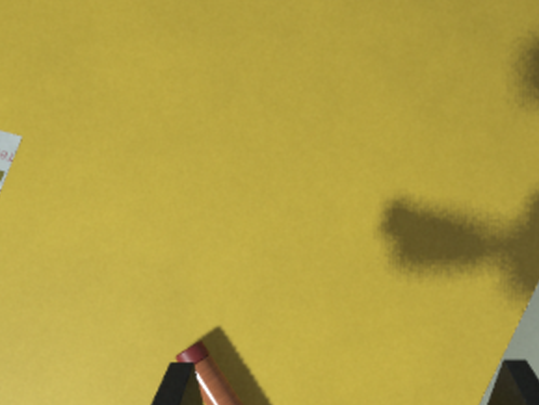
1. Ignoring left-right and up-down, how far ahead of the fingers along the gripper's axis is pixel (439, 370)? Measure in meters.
0.110 meters forward.
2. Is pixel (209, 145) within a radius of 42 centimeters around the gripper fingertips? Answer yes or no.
yes
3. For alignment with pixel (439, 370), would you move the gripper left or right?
Going by the photo, right.
